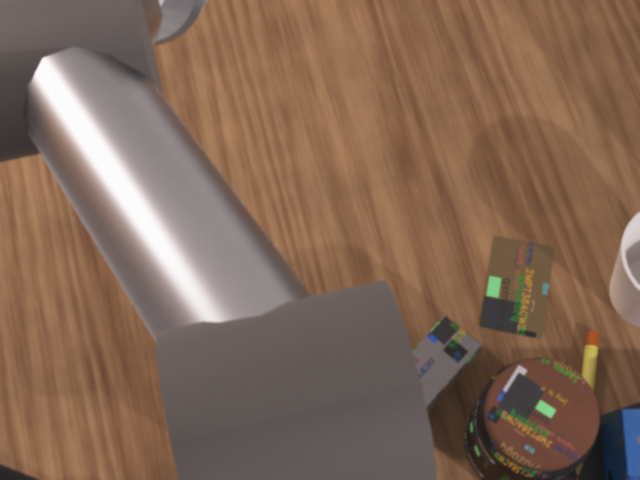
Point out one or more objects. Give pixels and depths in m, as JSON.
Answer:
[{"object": "jar", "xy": [532, 422], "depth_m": 0.751}]

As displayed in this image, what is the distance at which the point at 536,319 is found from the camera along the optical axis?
904mm

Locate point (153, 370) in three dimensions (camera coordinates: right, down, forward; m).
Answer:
(-0.142, 0.111, 0.895)

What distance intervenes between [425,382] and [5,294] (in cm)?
37.5

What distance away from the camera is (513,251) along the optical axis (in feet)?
3.04

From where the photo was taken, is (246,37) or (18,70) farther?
(246,37)

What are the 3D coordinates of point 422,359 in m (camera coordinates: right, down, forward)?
(0.083, 0.096, 0.849)

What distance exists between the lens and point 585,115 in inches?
38.37

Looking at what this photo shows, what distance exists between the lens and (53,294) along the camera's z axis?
0.92 metres

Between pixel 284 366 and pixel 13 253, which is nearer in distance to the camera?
pixel 284 366

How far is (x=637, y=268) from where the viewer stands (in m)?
0.92

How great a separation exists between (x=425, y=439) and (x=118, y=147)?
6.94 inches

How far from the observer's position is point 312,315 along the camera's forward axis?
1.212 feet

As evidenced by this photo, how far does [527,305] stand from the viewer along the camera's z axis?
0.91 meters

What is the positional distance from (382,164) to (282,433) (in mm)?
629

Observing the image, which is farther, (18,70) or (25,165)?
(25,165)

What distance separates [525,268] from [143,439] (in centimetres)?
35.9

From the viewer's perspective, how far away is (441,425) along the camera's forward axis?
34.40 inches
